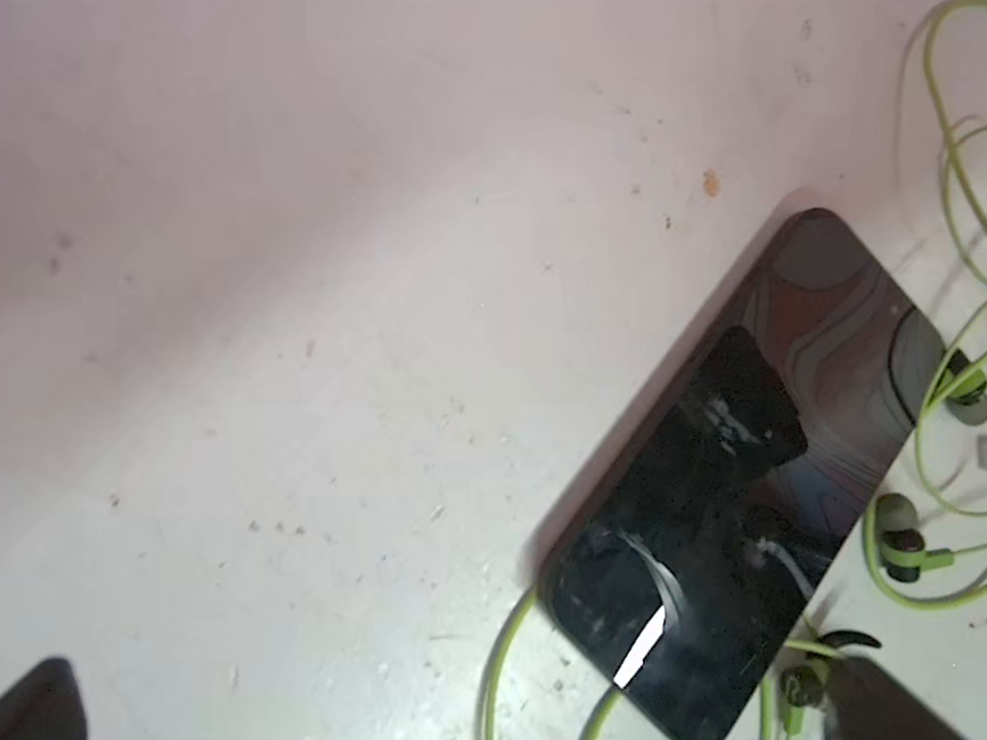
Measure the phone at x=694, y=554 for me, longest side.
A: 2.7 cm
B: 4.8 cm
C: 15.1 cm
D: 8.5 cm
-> C
